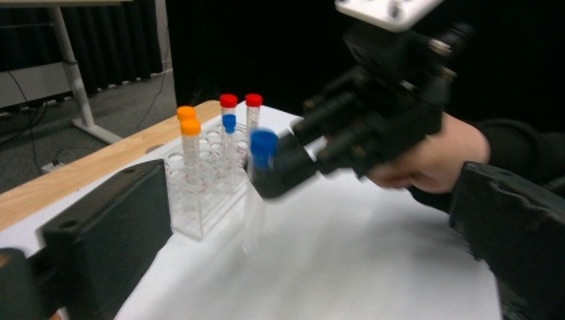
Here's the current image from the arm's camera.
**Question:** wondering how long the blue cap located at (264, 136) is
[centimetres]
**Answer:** 2.3 centimetres

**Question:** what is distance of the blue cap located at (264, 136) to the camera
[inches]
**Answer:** 7.0 inches

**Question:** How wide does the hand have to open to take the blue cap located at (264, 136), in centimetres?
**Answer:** 1.5 centimetres

